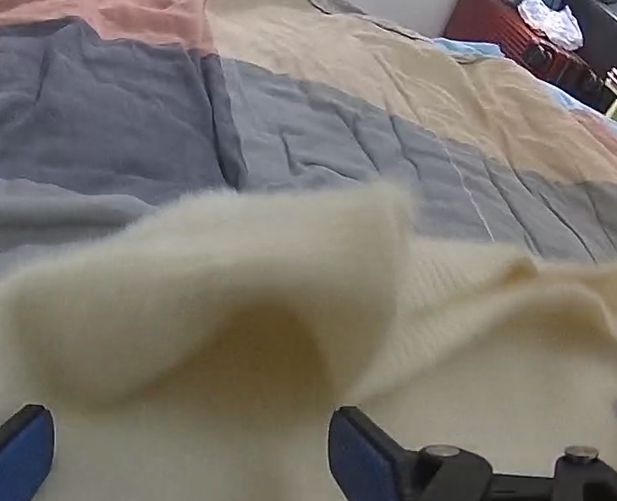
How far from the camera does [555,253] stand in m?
0.459

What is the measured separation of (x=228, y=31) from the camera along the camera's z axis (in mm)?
489

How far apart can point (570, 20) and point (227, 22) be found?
180.8cm

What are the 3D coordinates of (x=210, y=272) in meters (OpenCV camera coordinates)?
(-0.024, 0.005, 0.157)

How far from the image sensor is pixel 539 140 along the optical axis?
0.586m

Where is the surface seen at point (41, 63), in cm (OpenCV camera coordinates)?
(-16.3, -11.9, 36.2)

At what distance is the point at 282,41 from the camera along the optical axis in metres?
0.517

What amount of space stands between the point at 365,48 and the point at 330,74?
98 millimetres

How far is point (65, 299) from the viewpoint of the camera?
0.493 feet

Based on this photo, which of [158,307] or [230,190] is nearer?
[158,307]

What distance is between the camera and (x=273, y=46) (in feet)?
1.648

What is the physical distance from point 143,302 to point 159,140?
0.737 feet

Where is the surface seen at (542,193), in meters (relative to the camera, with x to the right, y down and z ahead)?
(0.203, -0.049, 0.523)

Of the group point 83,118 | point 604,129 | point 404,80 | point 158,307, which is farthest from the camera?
point 604,129

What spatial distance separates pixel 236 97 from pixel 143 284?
0.296 meters

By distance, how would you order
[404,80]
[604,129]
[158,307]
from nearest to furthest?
[158,307]
[404,80]
[604,129]

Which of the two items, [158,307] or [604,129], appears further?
[604,129]

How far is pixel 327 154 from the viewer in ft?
1.424

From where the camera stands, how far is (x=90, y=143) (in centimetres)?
32.7

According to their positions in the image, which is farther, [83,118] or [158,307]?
[83,118]

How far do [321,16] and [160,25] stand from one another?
205 millimetres

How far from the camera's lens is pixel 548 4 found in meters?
2.159

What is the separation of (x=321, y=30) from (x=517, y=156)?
212 mm
